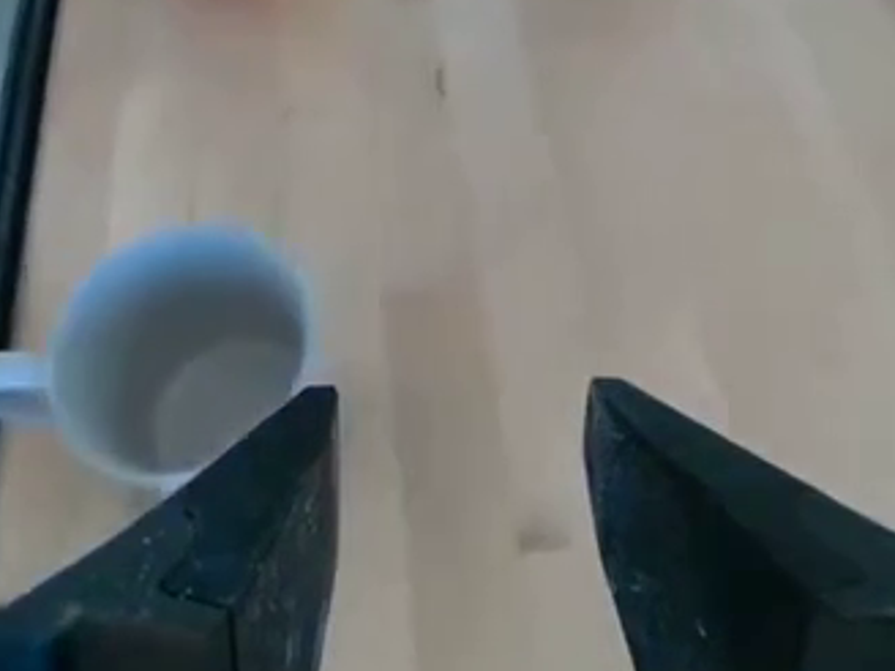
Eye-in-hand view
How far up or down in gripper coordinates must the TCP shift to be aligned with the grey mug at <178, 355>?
4.7 inches down
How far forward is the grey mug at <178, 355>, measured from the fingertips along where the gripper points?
Roughly 10.5 inches
